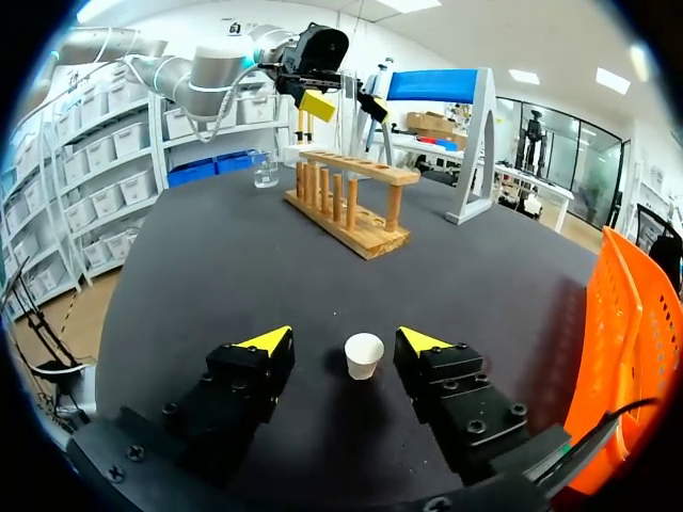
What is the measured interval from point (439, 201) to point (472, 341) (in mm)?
329

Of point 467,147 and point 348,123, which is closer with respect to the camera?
point 348,123

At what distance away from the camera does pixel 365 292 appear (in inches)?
7.57

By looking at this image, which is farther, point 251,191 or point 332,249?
point 251,191

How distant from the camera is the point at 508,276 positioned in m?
0.204

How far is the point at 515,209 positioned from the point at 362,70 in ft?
9.197

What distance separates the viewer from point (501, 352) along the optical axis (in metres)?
0.127

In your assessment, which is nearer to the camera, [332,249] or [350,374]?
[350,374]

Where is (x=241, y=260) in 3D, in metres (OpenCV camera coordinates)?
(-0.115, 0.012, 0.230)

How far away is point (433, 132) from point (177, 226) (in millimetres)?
3472

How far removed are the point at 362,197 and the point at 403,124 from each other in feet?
11.178

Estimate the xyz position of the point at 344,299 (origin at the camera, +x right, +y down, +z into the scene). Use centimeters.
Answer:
(-0.2, 4.1, 18.5)

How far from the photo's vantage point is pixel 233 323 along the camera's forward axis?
0.510 ft

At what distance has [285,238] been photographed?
0.275 m

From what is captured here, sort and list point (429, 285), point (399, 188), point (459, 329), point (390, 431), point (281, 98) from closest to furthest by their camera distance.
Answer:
point (390, 431) → point (459, 329) → point (429, 285) → point (399, 188) → point (281, 98)

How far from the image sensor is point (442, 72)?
0.944ft

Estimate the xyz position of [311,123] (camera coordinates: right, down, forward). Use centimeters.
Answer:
(-35.0, -126.2, 197.9)

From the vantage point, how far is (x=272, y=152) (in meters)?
0.453

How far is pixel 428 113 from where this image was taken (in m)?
3.129

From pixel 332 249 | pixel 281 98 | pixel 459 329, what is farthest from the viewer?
pixel 281 98

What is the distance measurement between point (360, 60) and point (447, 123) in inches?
74.35

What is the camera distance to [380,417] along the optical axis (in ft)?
0.326

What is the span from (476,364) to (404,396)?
0.065 metres
